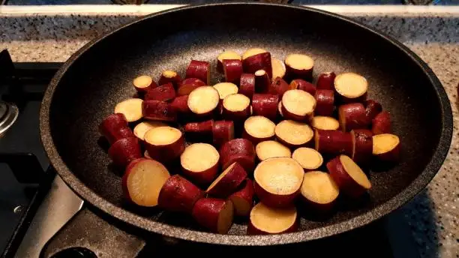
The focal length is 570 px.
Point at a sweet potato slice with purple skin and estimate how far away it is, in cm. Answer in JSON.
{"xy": [277, 181], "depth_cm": 41.1}
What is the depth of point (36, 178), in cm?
45.0
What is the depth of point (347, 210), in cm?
42.9
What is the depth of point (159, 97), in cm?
49.2
